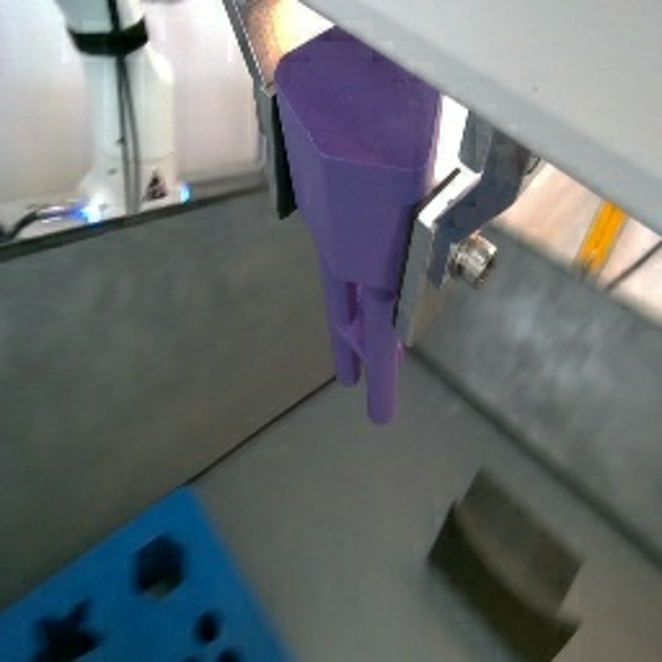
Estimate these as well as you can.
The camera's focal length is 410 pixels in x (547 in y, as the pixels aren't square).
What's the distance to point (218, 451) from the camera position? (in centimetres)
44.9 cm.
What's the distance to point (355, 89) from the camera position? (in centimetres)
12.7 cm.
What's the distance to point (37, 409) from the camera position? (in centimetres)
34.4 cm.
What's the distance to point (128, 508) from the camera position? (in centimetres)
38.5 cm.
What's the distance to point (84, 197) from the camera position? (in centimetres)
60.3 cm.
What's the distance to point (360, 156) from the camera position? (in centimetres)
11.6 cm.
